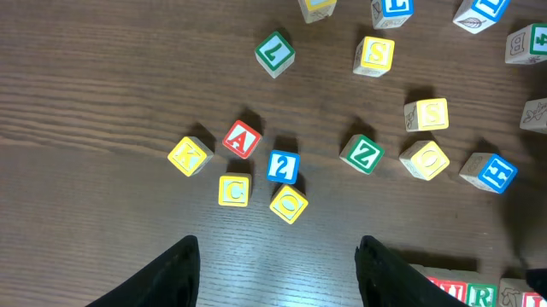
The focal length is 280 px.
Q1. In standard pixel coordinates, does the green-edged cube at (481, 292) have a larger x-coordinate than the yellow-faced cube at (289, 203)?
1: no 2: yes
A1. 2

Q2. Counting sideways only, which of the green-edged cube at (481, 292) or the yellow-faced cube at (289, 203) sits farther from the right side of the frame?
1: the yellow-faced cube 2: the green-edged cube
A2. 1

